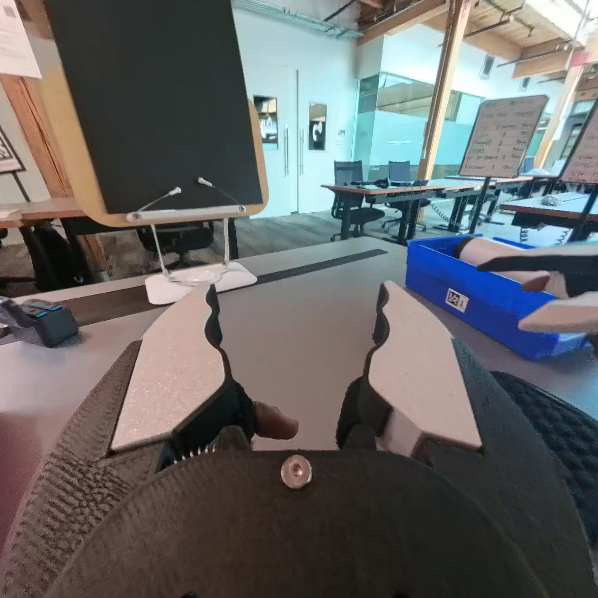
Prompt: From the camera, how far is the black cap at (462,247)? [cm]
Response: The depth is 52.8 centimeters.

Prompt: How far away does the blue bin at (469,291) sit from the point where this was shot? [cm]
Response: 41.4 centimeters or so.

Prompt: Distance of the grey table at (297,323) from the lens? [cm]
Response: Roughly 43.2 centimeters from the viewpoint.

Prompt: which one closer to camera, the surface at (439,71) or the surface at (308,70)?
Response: It looks like the surface at (439,71) is nearer.

